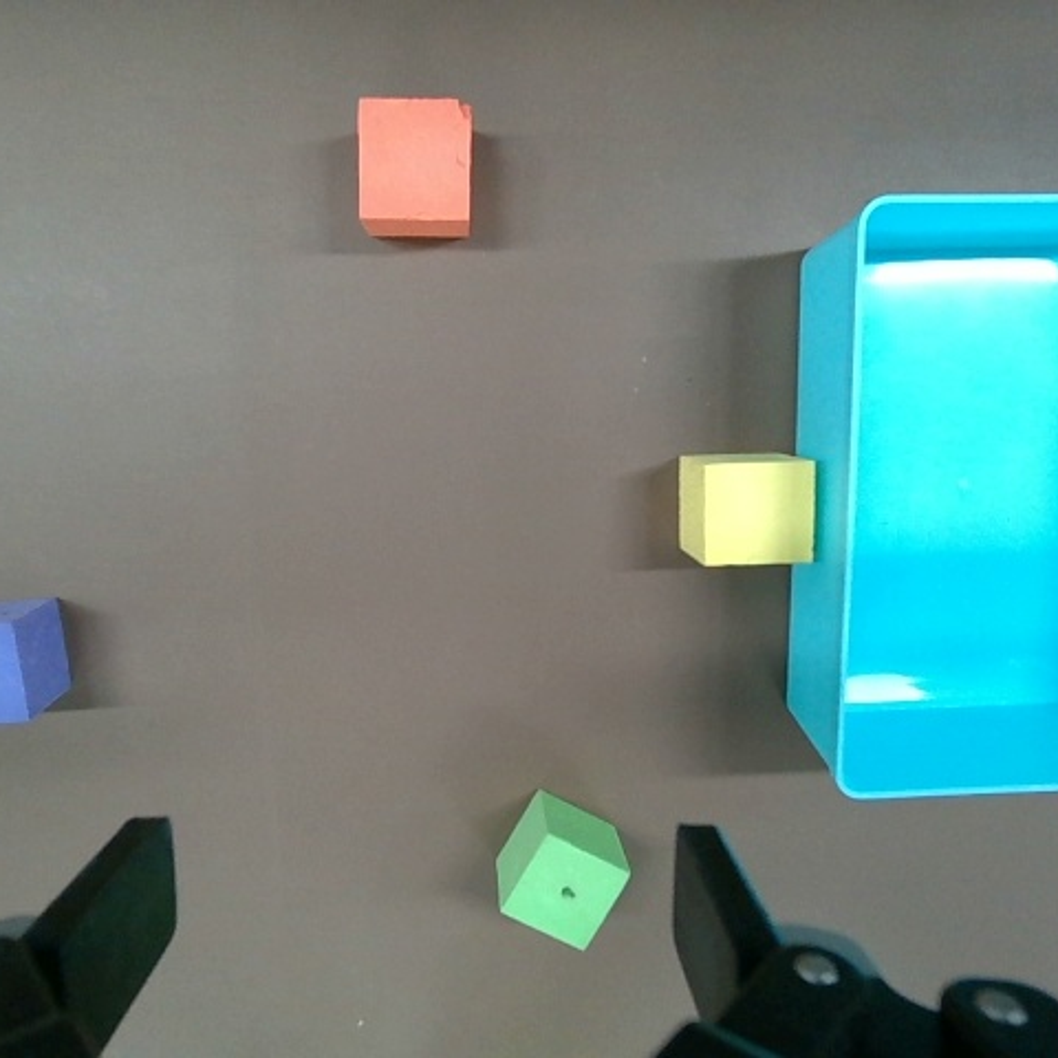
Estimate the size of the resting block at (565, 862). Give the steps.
Actual span ≈ 8.0 cm
Opposite edges: (534, 926), (590, 814)
Span in pixels = √((590 - 534)² + (926 - 814)²) = 125 px
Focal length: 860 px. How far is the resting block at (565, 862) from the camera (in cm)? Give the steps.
Depth = focal length · actual span / span in pixels = 860 · 8.0 / 125 = 55.0 cm
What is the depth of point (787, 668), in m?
0.571
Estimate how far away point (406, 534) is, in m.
0.549
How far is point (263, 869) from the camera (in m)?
0.586
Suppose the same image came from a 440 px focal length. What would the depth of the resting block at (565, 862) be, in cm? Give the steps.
Depth = focal length · actual span / span in pixels = 440 · 8.0 / 125 = 28.2 cm
